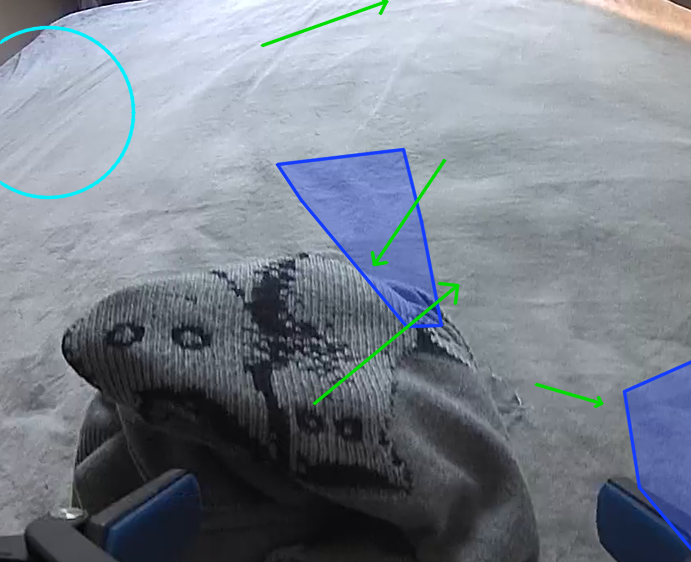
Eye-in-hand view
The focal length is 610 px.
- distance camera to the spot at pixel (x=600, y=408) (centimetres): 27
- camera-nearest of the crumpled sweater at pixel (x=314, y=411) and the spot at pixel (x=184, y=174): crumpled sweater at pixel (x=314, y=411)
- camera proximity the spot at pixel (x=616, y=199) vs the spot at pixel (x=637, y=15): spot at pixel (x=616, y=199)
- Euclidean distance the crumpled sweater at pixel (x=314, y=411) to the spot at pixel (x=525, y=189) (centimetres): 28
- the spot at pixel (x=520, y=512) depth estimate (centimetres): 20
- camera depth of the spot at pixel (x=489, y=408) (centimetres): 24
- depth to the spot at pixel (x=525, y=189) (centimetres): 42
